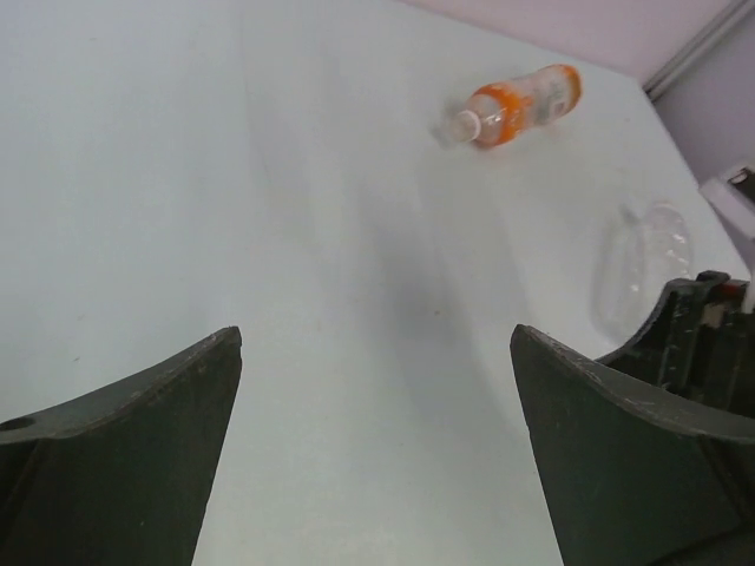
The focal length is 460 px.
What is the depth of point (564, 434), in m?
0.111
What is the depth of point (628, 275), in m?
0.519
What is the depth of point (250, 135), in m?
0.400
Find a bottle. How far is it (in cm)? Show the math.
Pixel: (504, 109)
Edge pixels: (504, 81), (521, 131)
Span in the image = √((521 - 504)² + (131 - 81)²) = 53 px
True span ≈ 5.5 cm
Distance from the camera = focal length × true span / span in the image = 460 × 5.5 / 53 = 47.7 cm
